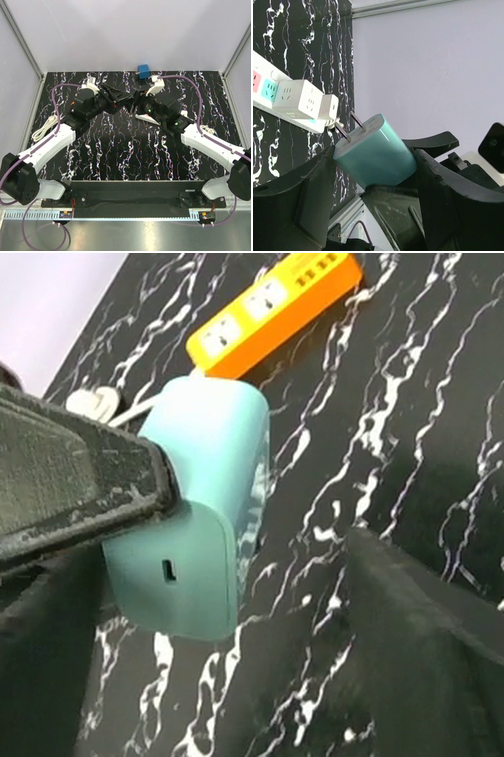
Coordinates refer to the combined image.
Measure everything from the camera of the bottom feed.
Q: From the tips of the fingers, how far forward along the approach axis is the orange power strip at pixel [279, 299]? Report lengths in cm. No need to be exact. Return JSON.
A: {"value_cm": 36}
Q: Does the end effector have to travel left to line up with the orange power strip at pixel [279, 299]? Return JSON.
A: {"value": false}
